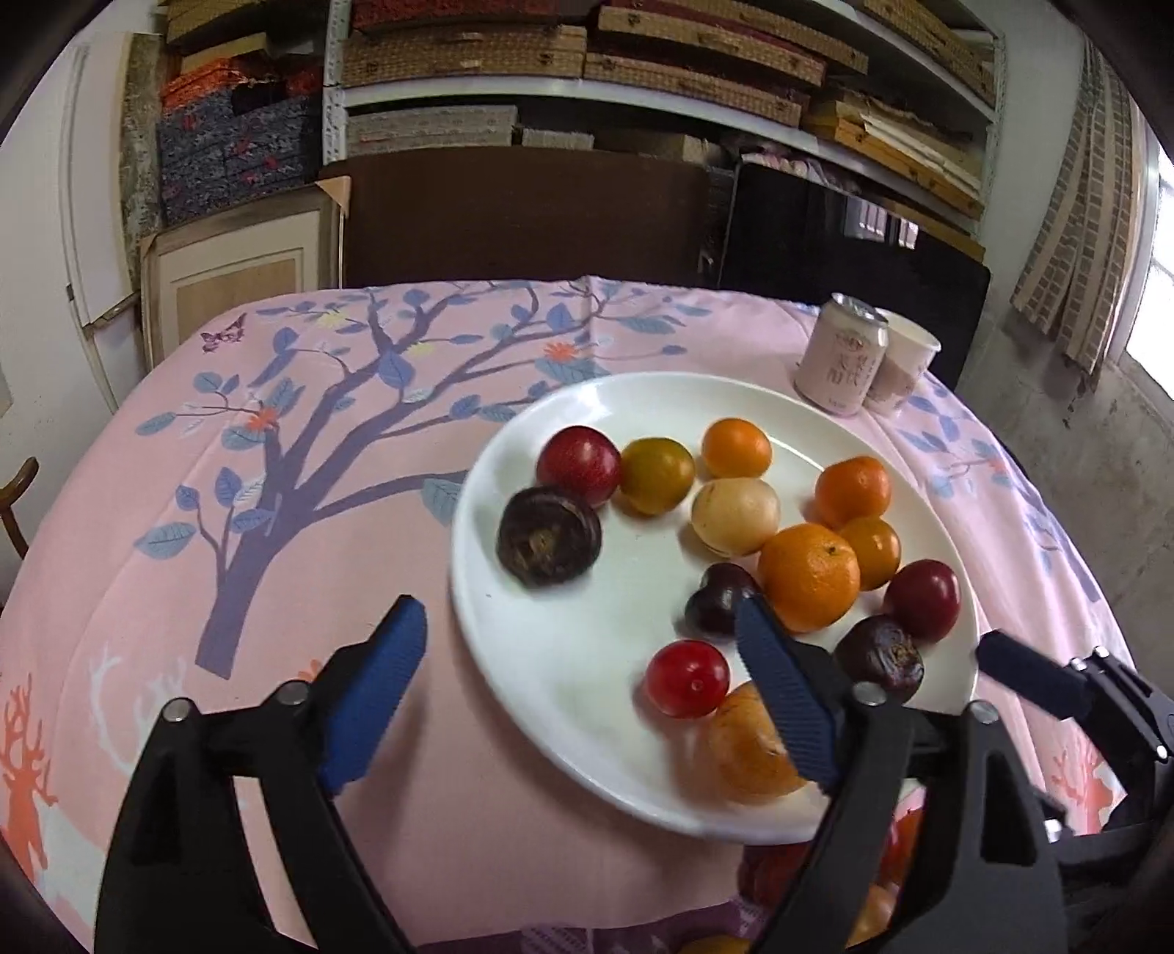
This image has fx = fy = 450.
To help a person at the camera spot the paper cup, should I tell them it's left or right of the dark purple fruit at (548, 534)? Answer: Right.
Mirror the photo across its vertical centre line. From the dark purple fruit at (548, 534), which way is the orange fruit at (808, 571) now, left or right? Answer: Left.
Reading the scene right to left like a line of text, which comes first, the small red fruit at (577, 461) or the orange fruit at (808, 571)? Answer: The orange fruit.
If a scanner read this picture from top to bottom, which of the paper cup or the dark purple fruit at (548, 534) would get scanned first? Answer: The paper cup.
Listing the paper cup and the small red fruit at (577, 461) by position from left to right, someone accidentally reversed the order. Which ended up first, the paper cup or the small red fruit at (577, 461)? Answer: The paper cup.
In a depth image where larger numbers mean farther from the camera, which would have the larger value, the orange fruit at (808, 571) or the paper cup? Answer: The paper cup.
